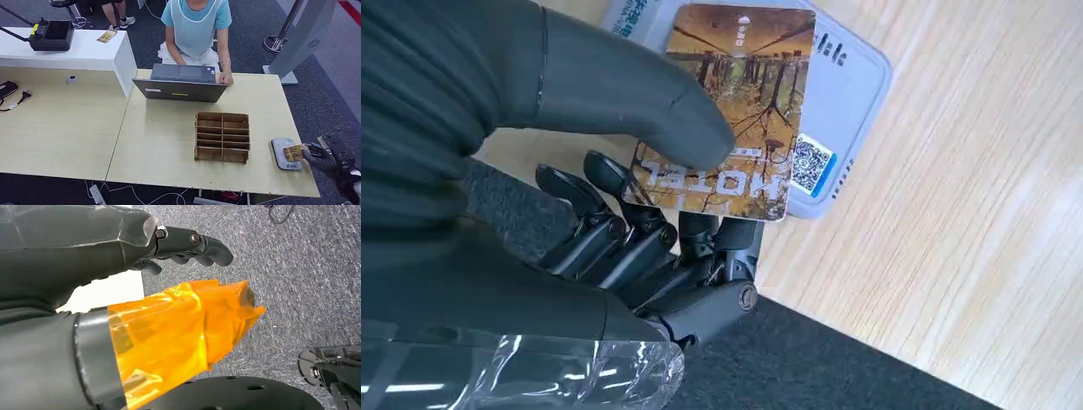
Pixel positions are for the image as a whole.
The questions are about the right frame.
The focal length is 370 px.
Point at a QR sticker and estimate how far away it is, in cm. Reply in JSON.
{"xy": [810, 165], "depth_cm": 16.9}
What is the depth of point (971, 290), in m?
0.233
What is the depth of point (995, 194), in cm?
22.7
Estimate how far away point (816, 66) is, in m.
0.164
